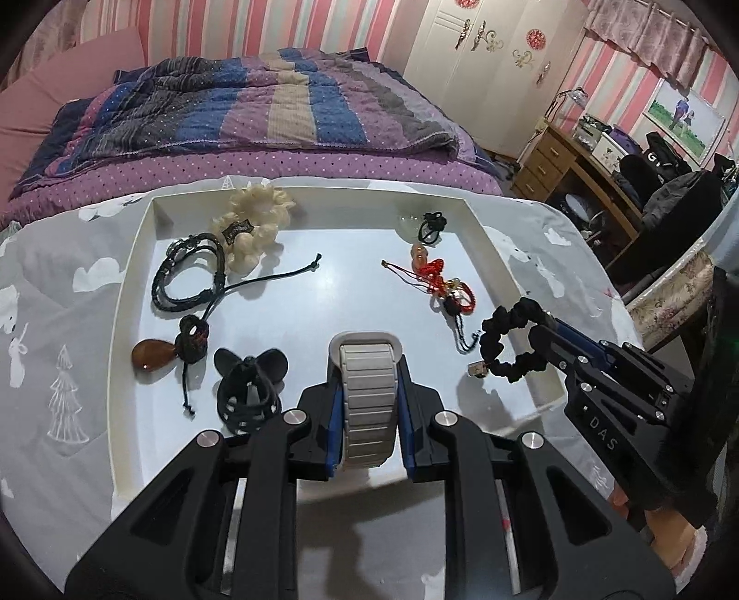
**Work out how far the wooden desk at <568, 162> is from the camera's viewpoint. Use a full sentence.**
In this image, the depth of the wooden desk at <568, 162> is roughly 154.2 centimetres.

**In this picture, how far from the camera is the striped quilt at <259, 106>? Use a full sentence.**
From the viewpoint of this photo, the striped quilt at <259, 106> is 84.1 centimetres away.

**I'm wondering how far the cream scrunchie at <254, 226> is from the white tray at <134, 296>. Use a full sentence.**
The vector from the white tray at <134, 296> to the cream scrunchie at <254, 226> has a length of 11.2 centimetres.

